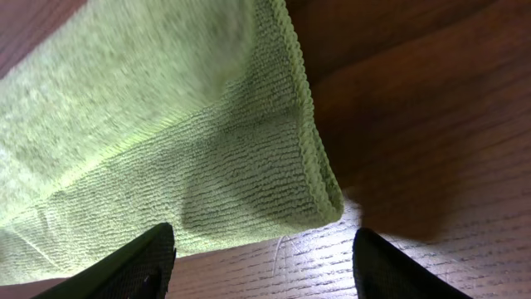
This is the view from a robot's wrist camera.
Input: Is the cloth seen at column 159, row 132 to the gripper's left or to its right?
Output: To line up with the cloth seen at column 159, row 132, the gripper must shift left.
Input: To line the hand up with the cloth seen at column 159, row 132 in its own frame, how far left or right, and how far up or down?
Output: The in-plane displacement from the gripper axis to the cloth seen at column 159, row 132 amounts to 4.6 centimeters left and 2.8 centimeters up.
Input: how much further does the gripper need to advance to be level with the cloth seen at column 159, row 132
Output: Counting only the direction the gripper points, the cloth seen at column 159, row 132 is ahead of the jaw tips by 4.0 centimeters.
